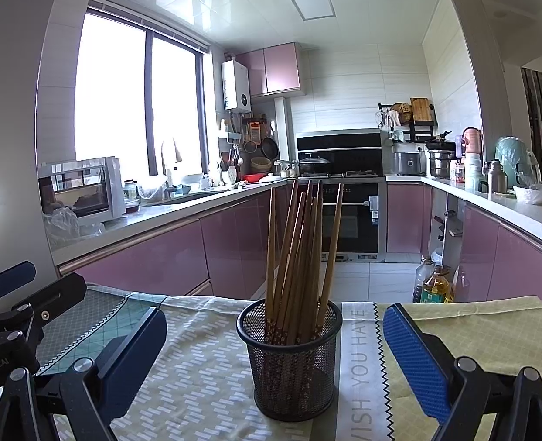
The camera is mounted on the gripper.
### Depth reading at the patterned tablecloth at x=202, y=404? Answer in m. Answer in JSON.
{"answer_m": 0.22}

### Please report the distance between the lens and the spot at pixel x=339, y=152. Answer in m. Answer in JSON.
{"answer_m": 2.60}

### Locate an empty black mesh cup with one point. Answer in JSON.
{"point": null}

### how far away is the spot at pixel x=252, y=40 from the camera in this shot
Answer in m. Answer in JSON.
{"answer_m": 2.29}

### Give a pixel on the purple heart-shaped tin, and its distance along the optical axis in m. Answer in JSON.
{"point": null, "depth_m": null}

